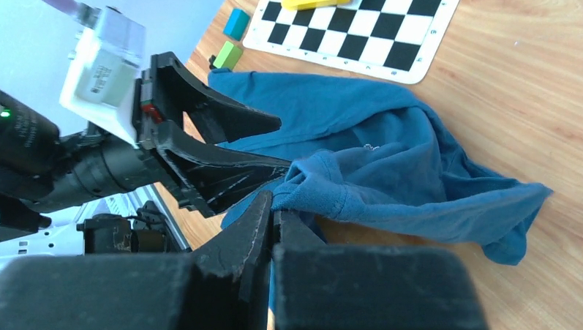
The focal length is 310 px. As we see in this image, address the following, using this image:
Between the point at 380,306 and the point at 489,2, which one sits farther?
the point at 489,2

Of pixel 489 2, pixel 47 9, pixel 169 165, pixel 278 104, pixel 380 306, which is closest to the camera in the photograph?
pixel 380 306

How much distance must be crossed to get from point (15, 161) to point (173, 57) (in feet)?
0.407

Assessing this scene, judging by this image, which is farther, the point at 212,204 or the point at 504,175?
the point at 504,175

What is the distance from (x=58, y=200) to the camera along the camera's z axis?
0.231 metres

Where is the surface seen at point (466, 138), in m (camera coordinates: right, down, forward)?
(0.191, -0.029, 0.343)

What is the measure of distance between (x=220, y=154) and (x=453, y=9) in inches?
13.33

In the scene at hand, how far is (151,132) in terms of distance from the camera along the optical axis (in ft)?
0.673

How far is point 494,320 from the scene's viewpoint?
299mm

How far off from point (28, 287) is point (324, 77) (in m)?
0.437

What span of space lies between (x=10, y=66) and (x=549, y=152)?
783 mm

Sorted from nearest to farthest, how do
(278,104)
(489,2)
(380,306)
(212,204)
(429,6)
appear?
(380,306) → (212,204) → (489,2) → (429,6) → (278,104)

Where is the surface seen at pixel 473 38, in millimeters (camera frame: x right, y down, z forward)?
(209, -146, 358)

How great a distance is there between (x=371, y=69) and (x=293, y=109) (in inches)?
4.70

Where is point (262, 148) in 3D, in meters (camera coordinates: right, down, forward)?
(-0.044, -0.025, 0.467)

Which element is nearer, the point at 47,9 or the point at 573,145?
the point at 573,145

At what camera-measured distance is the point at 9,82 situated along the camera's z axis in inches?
21.25

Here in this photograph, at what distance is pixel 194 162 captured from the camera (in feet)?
0.739

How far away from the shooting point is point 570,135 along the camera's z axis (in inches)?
11.62

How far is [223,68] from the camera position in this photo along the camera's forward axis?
21.63 inches

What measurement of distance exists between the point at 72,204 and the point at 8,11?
1.513 feet

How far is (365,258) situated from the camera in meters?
0.034

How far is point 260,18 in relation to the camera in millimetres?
558
